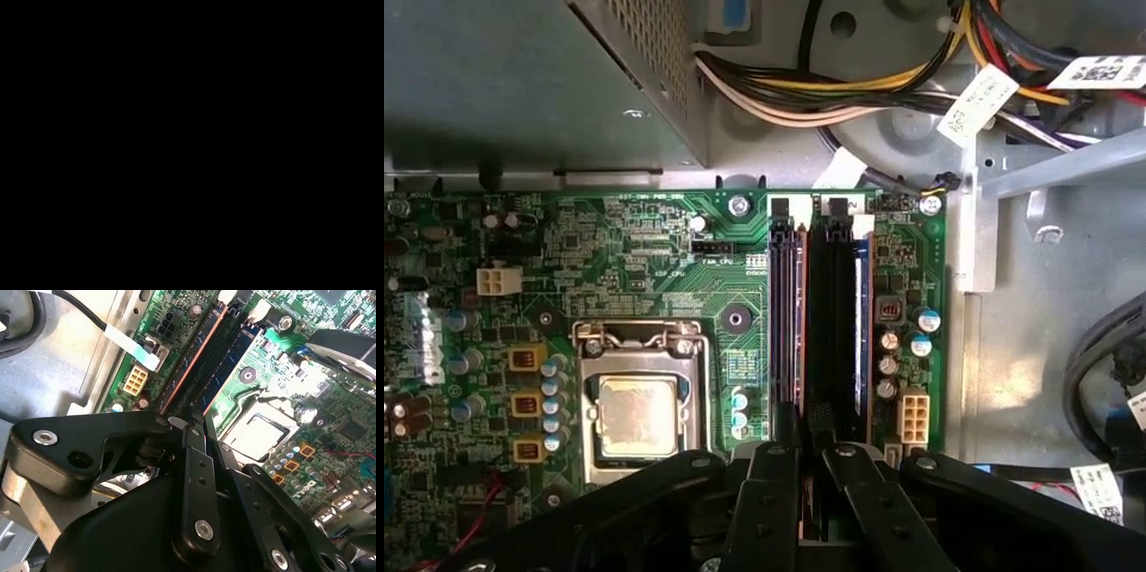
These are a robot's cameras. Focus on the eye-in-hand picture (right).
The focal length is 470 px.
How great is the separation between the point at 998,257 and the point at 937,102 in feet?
0.22

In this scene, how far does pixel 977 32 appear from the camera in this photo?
144 millimetres

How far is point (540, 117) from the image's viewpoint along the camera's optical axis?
114mm

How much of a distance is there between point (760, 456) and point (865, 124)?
134mm

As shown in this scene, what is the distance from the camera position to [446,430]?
7.45 inches

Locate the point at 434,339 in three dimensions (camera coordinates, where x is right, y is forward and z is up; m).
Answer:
(-0.133, 0.186, -0.020)

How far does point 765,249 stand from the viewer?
0.18m

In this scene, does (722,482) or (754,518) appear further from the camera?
(722,482)

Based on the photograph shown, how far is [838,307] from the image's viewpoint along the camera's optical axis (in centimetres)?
15.7

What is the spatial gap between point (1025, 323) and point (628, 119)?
0.17 meters

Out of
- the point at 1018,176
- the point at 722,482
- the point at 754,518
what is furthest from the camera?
the point at 1018,176

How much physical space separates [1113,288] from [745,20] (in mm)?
187

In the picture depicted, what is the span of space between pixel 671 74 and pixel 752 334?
9.7 centimetres

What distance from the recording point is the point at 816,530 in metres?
0.12

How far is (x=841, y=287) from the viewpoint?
0.16m

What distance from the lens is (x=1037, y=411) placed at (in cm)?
20.1

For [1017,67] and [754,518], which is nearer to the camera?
[754,518]

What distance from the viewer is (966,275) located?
0.19 meters

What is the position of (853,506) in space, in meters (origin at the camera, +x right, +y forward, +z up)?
(0.017, 0.089, -0.041)

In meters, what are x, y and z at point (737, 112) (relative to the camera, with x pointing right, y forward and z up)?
(-0.011, 0.186, 0.070)

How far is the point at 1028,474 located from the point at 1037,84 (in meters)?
0.14

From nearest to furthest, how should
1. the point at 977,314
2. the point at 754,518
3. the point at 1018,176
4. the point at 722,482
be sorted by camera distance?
the point at 754,518
the point at 722,482
the point at 1018,176
the point at 977,314

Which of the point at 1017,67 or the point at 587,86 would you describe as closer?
the point at 587,86
